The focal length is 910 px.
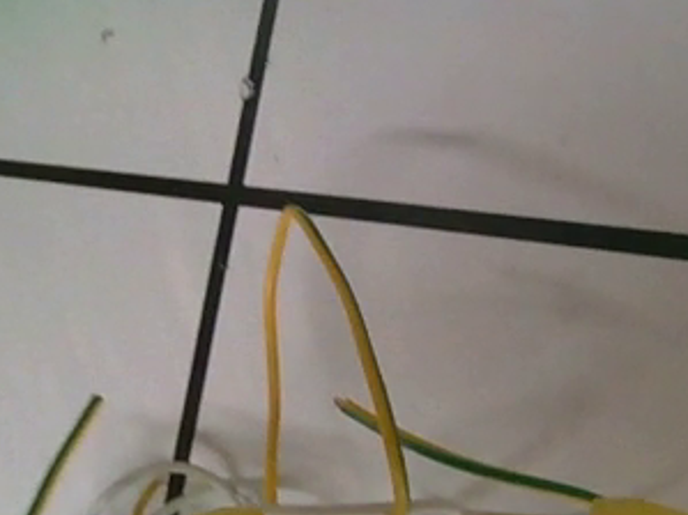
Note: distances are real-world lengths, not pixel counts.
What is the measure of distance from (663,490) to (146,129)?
0.393 ft

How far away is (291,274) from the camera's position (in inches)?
6.48

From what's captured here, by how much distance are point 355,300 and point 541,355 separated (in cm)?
3.4

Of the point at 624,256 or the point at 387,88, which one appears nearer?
the point at 624,256

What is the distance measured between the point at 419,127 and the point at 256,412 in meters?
0.058

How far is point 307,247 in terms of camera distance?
0.164 metres

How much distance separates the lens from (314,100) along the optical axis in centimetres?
16.7

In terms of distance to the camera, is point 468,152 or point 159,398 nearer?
point 468,152

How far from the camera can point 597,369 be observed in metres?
0.135

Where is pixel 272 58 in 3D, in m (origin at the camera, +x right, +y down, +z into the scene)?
(-0.013, -0.038, 0.174)

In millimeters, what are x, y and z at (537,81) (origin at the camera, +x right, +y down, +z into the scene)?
(32, -29, 146)

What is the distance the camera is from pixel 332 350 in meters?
0.158

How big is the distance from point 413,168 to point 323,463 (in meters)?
0.052

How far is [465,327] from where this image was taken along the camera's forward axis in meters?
0.146

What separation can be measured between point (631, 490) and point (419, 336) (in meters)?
0.041

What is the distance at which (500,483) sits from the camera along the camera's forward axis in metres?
0.140

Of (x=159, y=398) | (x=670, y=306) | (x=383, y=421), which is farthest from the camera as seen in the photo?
(x=159, y=398)

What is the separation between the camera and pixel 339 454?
0.508 ft

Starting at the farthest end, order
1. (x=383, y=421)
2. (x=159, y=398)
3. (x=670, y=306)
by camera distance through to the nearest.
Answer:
(x=159, y=398)
(x=383, y=421)
(x=670, y=306)

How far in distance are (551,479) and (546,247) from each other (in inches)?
1.39

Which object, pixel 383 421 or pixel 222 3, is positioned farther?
pixel 222 3

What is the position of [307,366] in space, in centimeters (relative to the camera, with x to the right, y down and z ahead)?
(-0.6, 1.9, 16.0)

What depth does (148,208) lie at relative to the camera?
0.603 ft
